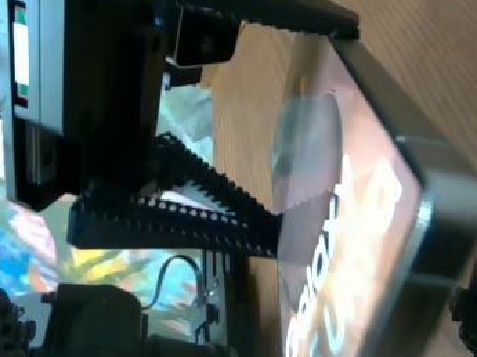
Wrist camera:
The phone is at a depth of 0.07 metres.
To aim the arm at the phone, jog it 0.03 metres right and 0.03 metres up.
